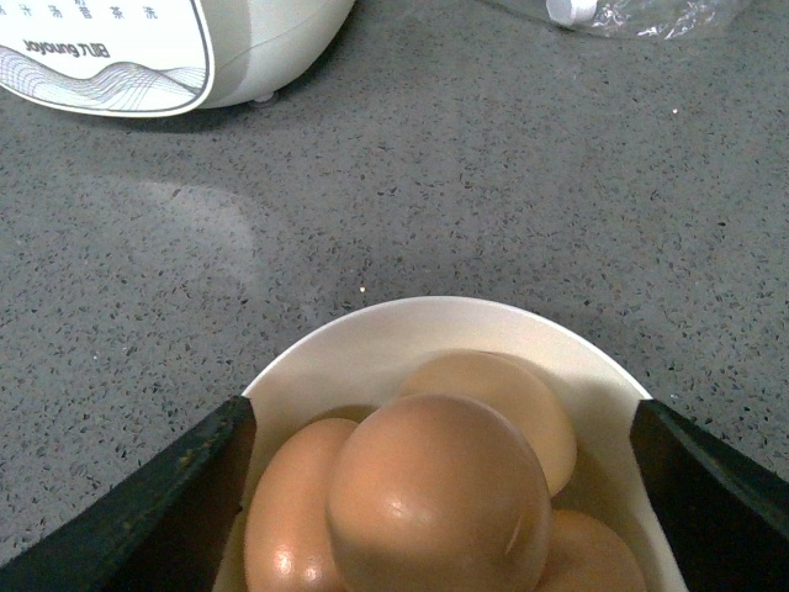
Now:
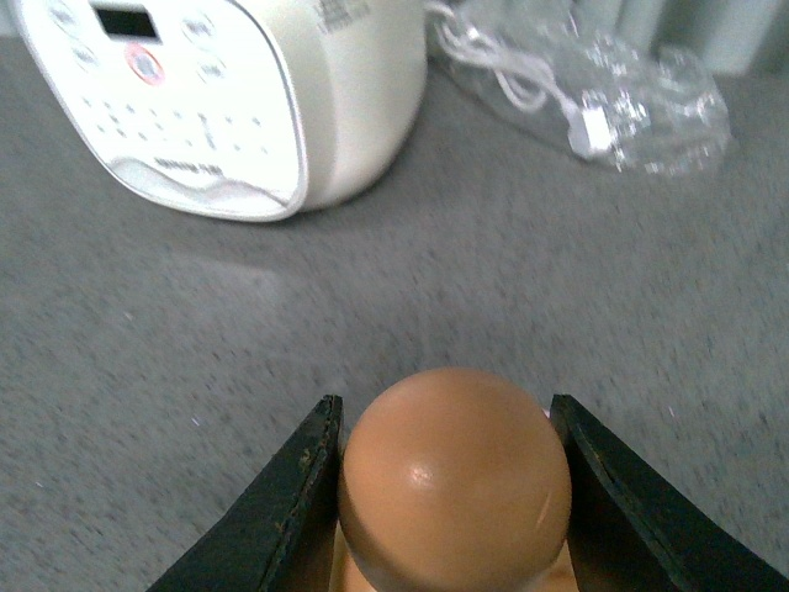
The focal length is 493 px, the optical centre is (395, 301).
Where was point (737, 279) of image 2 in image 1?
[754, 150]
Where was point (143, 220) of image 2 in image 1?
[41, 134]
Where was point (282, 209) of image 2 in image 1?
[193, 98]
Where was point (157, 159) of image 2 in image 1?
[27, 43]
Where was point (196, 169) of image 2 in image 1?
[77, 51]
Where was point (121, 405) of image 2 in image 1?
[6, 345]
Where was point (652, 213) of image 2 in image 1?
[649, 83]
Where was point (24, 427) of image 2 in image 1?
out of view
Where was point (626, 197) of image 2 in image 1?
[617, 68]
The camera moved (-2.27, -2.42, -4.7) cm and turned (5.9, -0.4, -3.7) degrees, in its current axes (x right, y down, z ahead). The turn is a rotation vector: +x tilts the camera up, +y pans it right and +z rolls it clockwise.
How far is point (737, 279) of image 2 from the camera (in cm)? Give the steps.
Same point in image 1: (754, 150)
Lens distortion: small
With the camera's turn undone = (754, 150) rotated by (-5.9, 0.4, 3.7) degrees = (758, 226)
Shift in y = 226 − 279 = -53 px
Pixels from centre = 226 − 301 = -75 px
Depth = (focal length × move down − pixels from centre × move ahead) / shift = (493 × (-2.42) − (-75) × (-4.7)) / (-53) = (-1193.06 − 352.5) / (-53) = -1545.56 / (-53) = 29.2 cm
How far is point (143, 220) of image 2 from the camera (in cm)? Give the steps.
Same point in image 1: (41, 134)
Lens distortion: small
With the camera's turn undone = (41, 134) rotated by (-5.9, 0.4, 3.7) degrees = (66, 168)
Shift in x = 66 − 143 = -77 px
Pixels from centre = 66 − 395 = -329 px
Depth = (focal length × move right − pixels from centre × move ahead) / shift = (493 × (-2.27) − (-329) × (-4.7)) / (-77) = (-1119.11 − 1546.3) / (-77) = -2665.41 / (-77) = 34.6 cm
